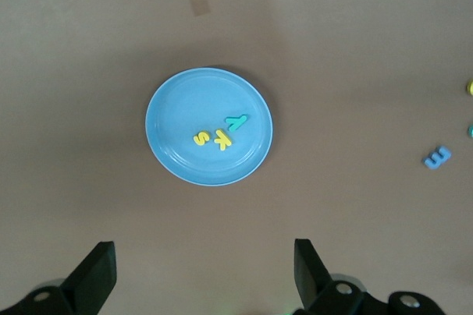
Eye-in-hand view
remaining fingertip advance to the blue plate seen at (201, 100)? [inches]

Approximately 12.3 in.

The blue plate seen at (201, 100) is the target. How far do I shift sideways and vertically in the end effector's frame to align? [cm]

You'd move 2.7 cm left and 8.3 cm up.

